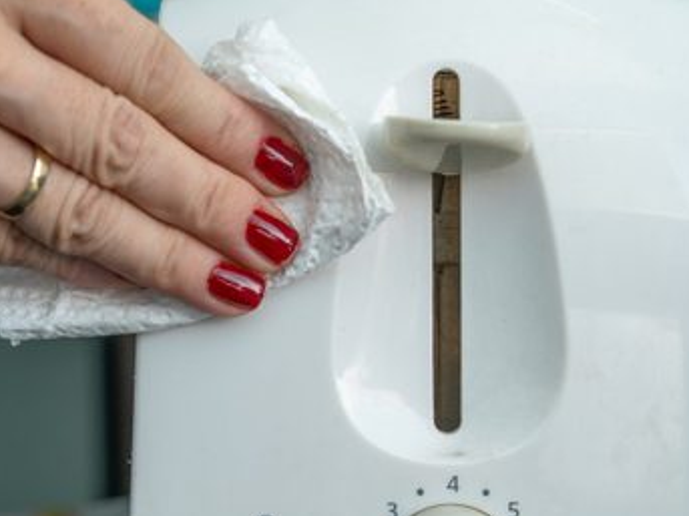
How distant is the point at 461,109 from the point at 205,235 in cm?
9

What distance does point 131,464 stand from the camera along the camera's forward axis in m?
0.46

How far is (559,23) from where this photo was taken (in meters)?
0.48

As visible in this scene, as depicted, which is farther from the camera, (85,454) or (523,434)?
(85,454)

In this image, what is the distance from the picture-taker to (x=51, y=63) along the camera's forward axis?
449 mm

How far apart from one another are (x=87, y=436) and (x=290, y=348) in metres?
1.55

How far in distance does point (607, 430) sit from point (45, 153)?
20cm

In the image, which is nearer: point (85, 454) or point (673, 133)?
point (673, 133)

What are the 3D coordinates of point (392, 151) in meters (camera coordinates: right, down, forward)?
(0.02, -0.03, 0.46)

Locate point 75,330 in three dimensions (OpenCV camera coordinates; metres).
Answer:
(-0.09, 0.02, 0.47)

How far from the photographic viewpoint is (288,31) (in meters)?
0.47

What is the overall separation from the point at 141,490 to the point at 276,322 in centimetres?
7

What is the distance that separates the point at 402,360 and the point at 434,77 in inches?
3.7

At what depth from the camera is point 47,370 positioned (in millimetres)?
1930

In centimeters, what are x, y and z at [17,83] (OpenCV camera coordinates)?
(-10, -5, 44)

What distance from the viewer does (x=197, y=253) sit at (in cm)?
45

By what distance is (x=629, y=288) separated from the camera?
1.51 feet

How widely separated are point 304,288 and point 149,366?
0.18 ft

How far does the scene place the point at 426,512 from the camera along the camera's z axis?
0.45 meters

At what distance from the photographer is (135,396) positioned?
462mm
